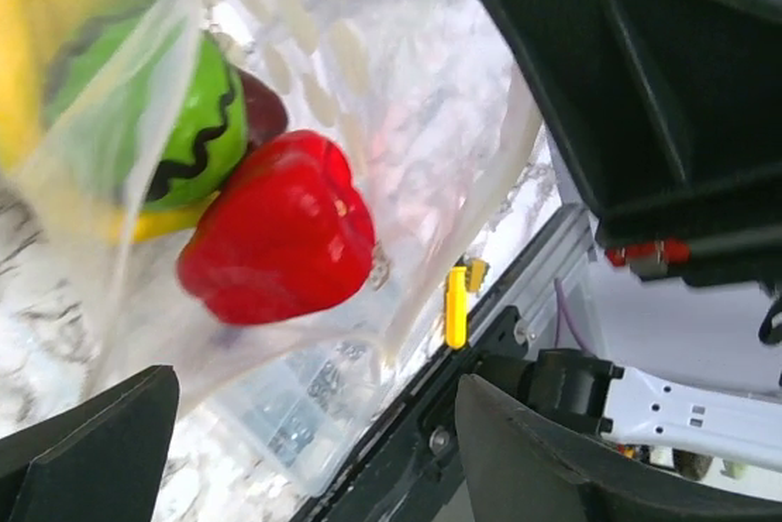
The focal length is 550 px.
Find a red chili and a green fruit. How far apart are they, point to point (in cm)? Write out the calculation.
Red chili: at (279, 249), depth ≈ 21.9 cm
Green fruit: at (207, 141), depth ≈ 21.1 cm
Gap in the image plane ≈ 4.8 cm
Depth gap = 21.9 - 21.1 = 0.8 cm
Distance = sqrt(gap in the image plane^2 + depth gap^2) = sqrt(4.8^2 + 0.8^2) = 4.9 cm
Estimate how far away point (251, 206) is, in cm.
21.2
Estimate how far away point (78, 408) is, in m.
0.111
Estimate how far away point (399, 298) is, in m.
0.494
